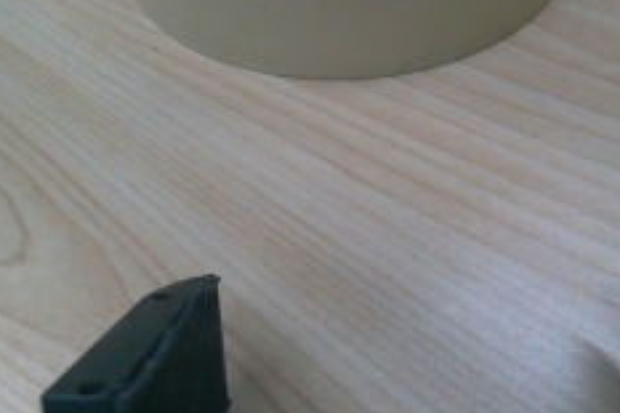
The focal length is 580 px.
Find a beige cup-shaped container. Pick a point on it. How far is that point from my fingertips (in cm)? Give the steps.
Where the fingertips would meet: at (424, 310), depth ≈ 11.2 cm
Beige cup-shaped container: at (304, 11), depth ≈ 12.4 cm
Forward = object depth - fingertip depth = 12.4 - 11.2 = 1.2 cm
Right of the fingertips ≈ -2.5 cm
Down from the fingertips ≈ -6.3 cm
Distance = sqrt(forward^2 + right^2 + down^2) = sqrt(1.2^2 + (-2.5)^2 + (-6.3)^2) = 6.9 cm
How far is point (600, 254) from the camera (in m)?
0.117
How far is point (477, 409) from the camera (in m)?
0.101
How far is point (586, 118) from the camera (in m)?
0.134
